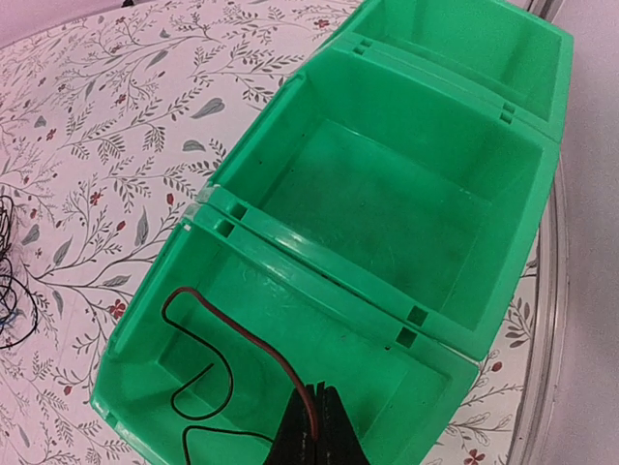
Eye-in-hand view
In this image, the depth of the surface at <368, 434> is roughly 171 mm.
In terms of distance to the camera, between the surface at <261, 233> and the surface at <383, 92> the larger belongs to the surface at <383, 92>.
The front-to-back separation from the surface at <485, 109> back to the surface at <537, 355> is 35 mm.
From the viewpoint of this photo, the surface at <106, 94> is 295 mm away.
